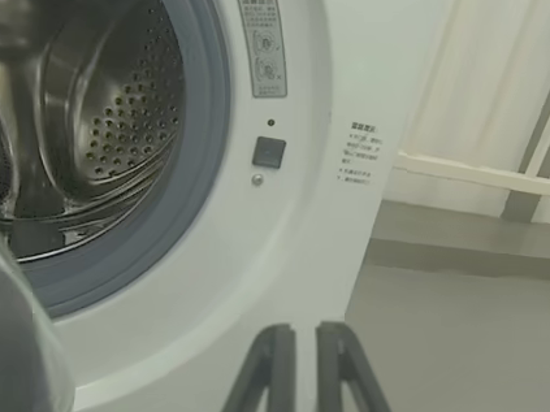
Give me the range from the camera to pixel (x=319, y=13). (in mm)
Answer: 442
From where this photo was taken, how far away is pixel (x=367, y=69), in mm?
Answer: 459
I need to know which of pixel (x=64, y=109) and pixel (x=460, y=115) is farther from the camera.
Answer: pixel (x=460, y=115)
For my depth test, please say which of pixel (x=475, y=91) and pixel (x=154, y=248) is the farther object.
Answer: pixel (x=475, y=91)
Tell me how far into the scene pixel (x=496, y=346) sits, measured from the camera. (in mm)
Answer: 1281
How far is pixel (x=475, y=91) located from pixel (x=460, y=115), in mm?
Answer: 65
